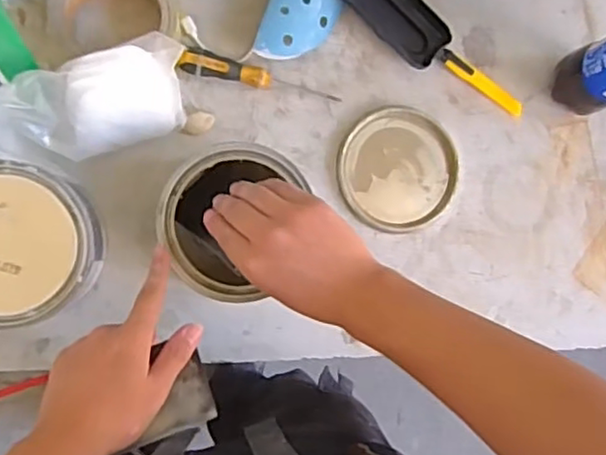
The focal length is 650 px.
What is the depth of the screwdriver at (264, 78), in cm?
61.0
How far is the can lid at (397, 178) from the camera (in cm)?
64.0
